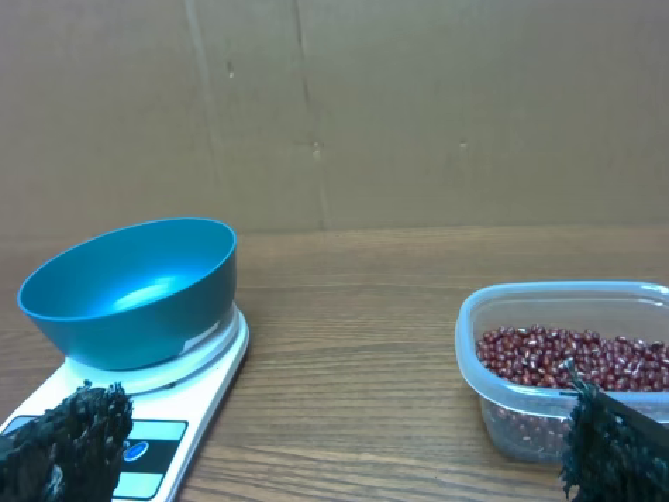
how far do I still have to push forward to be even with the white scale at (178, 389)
19.4 centimetres

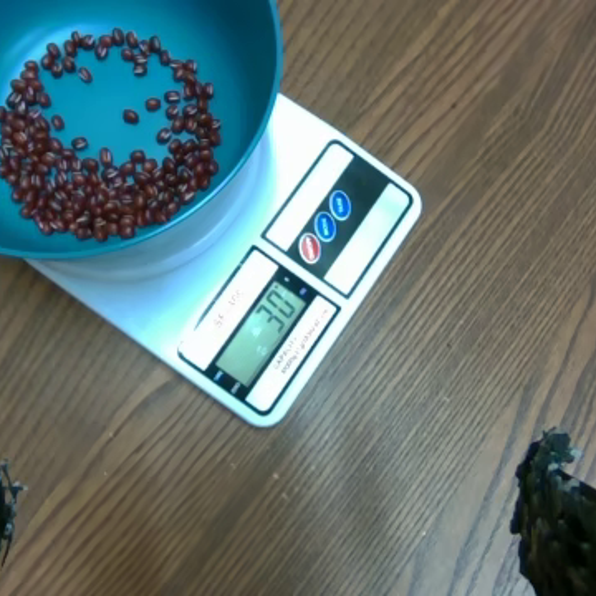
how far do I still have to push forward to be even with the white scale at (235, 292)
17.4 centimetres

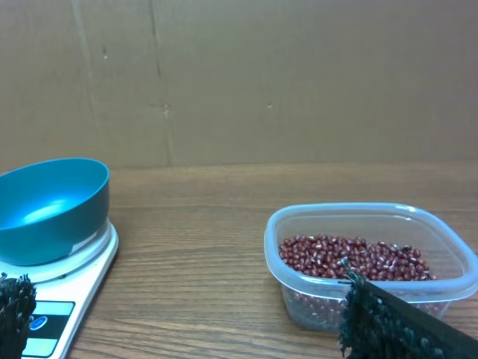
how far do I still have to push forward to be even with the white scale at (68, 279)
19.4 centimetres

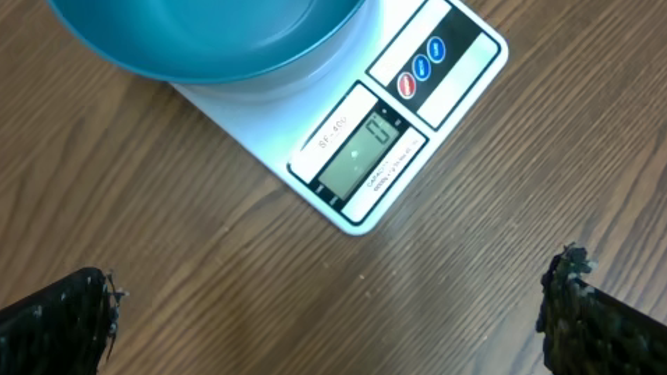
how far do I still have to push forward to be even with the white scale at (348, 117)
17.3 centimetres

